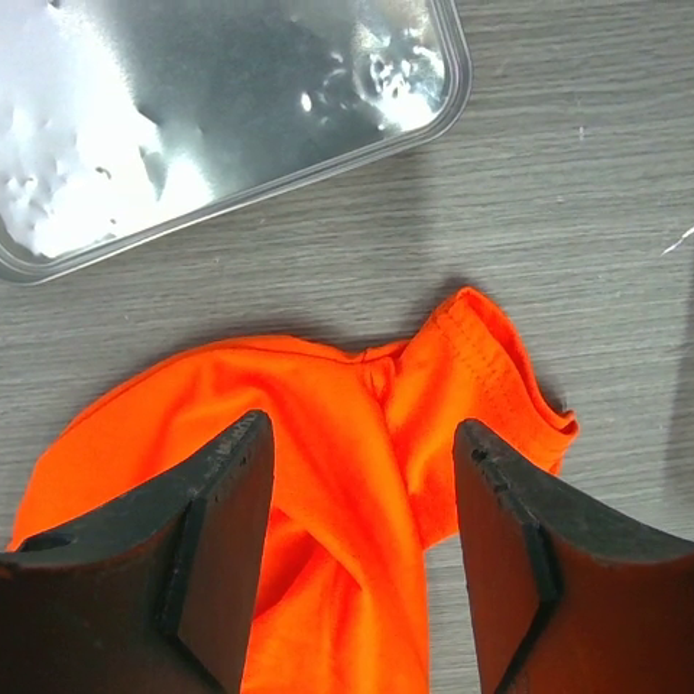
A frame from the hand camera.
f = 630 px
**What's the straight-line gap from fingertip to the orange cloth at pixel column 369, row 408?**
0.081 metres

